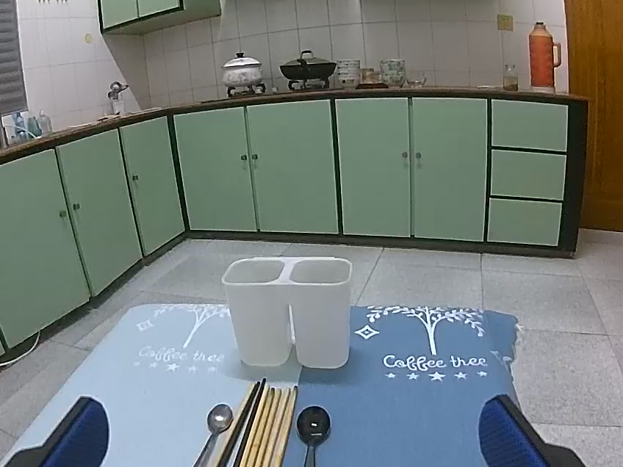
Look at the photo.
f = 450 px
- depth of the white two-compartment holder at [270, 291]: 52.2 cm
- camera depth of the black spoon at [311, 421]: 46.1 cm
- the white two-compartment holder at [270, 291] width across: 14.4 cm
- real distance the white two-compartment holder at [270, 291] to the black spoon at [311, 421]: 15.6 cm
